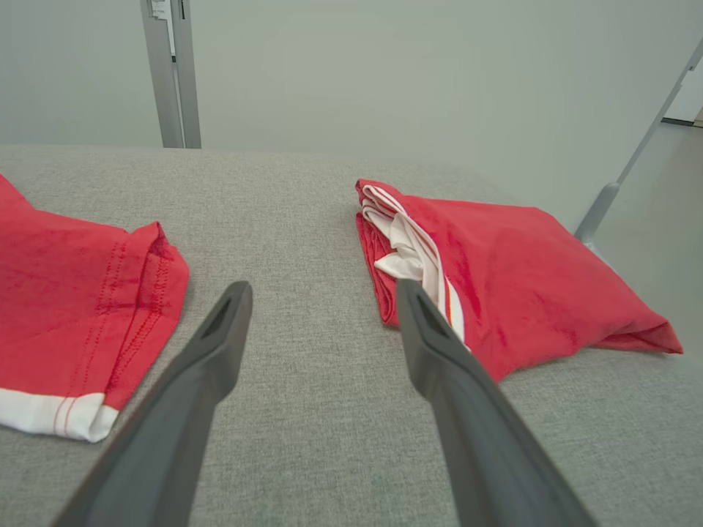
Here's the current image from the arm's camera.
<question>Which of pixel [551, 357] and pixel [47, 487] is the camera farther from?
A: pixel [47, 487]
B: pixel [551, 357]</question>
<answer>B: pixel [551, 357]</answer>
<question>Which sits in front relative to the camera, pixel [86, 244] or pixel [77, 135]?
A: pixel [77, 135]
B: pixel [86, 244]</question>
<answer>B: pixel [86, 244]</answer>
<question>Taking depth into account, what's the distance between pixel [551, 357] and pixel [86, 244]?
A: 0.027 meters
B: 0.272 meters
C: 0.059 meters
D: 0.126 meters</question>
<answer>B: 0.272 meters</answer>
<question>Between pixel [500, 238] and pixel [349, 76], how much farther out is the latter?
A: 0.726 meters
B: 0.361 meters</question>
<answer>B: 0.361 meters</answer>
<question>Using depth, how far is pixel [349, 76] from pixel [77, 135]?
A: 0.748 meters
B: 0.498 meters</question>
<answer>B: 0.498 meters</answer>
